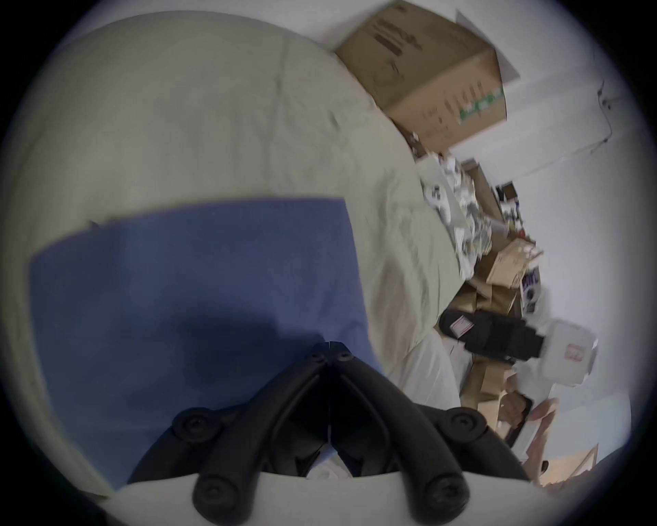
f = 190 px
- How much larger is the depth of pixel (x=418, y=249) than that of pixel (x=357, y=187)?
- My estimate is 6.1 cm.
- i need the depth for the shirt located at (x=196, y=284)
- I'd estimate 10.5 cm.
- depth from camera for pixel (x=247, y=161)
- Depth: 15.2 cm.
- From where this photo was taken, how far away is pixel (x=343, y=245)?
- Looks like 19.4 cm.
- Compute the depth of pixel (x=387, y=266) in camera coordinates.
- The camera is 23.5 cm from pixel (x=387, y=266).
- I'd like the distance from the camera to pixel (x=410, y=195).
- 36.3 cm from the camera.
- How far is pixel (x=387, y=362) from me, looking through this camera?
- About 20.1 cm.
